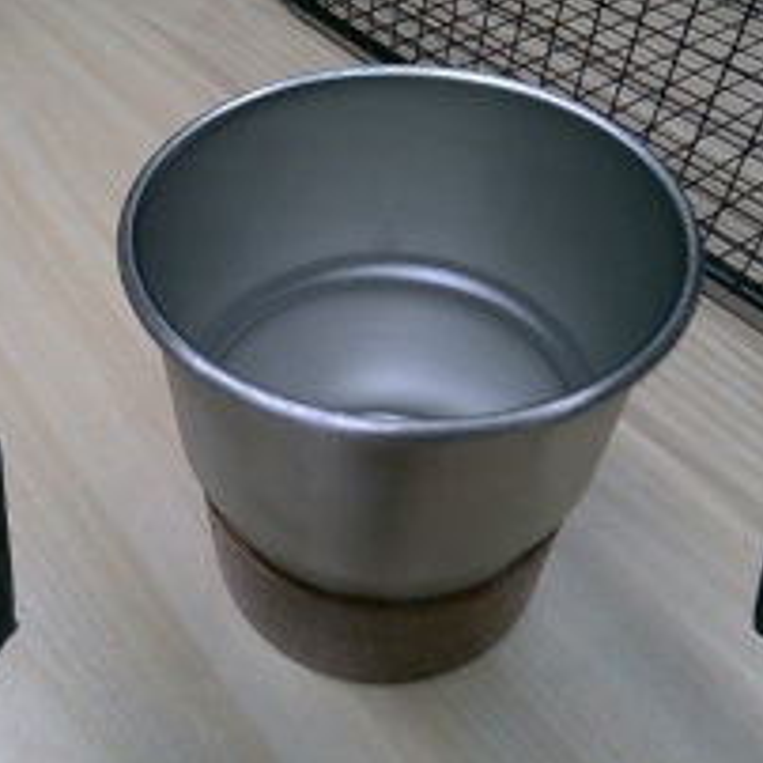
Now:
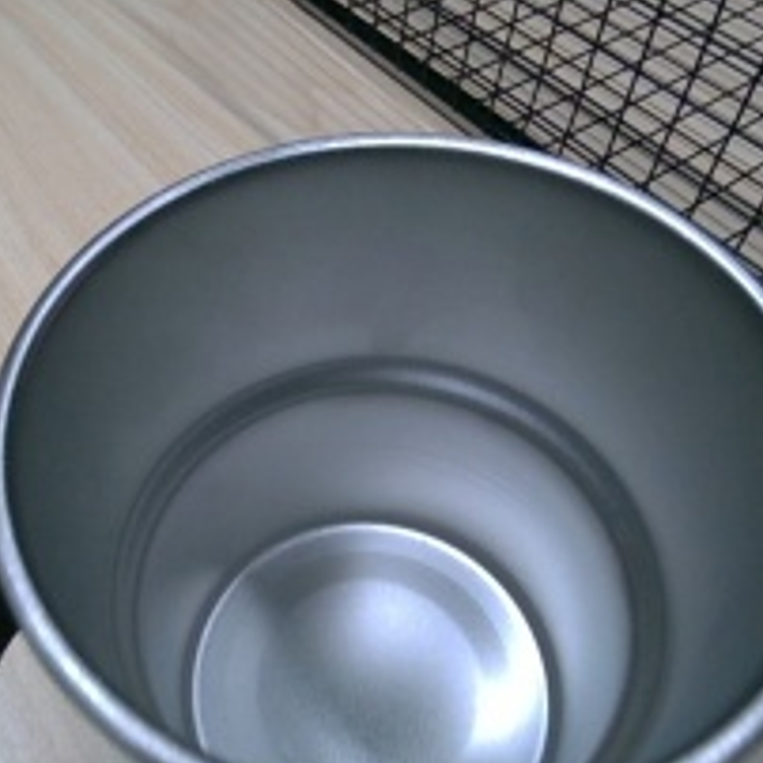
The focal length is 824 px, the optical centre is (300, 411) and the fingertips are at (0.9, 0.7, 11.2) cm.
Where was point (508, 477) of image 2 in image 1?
[473, 349]
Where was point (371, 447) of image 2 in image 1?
[373, 334]
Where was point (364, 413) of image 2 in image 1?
[368, 305]
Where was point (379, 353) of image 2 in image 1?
[381, 250]
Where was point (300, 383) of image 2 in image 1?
[321, 275]
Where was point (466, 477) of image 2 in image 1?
[443, 356]
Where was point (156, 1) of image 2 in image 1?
[178, 18]
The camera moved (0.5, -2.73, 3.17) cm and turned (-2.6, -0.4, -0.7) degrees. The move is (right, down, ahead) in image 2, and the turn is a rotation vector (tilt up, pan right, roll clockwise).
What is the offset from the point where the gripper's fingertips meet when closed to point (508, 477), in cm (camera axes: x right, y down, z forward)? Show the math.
Match in image 1: (473, 349)
Lens distortion: small
Corrected for the turn = (473, 349) rotated by (2.6, 0.4, 0.7) degrees = (481, 313)
Shift in y = 313 − 477 = -164 px
Pixels from centre = 313 − 411 = -98 px
Depth = (focal length × move down − pixels from centre × move ahead) / shift = (824 × (-2.73) − (-98) × 3.17) / (-164) = (-2249.52 − (-310.66)) / (-164) = -1938.86 / (-164) = 11.8 cm
Right of the camera = (x − centre x) × depth / focal length = (508 − 300) × 11.8 / 824 = 3.0 cm
Down from the camera = (y − centre y) × depth / focal length = (477 − 411) × 11.8 / 824 = 0.9 cm
Offset = (right, down, depth) − fingertips = (3.0, 0.9, 11.8) − (0.9, 0.7, 11.2) = (2.1, 0.2, 0.6) cm
Between the fingers? maybe
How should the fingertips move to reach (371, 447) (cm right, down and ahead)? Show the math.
Match in image 1: (373, 334)
Lens distortion: small
Corrected for the turn = (373, 334) rotated by (2.6, 0.4, 0.7) degrees = (380, 297)
Shift in y = 297 − 447 = -150 px
Pixels from centre = 297 − 411 = -114 px
Depth = (focal length × move down − pixels from centre × move ahead) / shift = (824 × (-2.73) − (-114) × 3.17) / (-150) = (-2249.52 − (-361.38)) / (-150) = -1888.14 / (-150) = 12.6 cm
Right of the camera = (x − centre x) × depth / focal length = (371 − 300) × 12.6 / 824 = 1.1 cm
Down from the camera = (y − centre y) × depth / focal length = (447 − 411) × 12.6 / 824 = 0.6 cm
Offset = (right, down, depth) − fingertips = (1.1, 0.6, 12.6) − (0.9, 0.7, 11.2) = (0.2, -0.1, 1.4) cm
Between the fingers? maybe
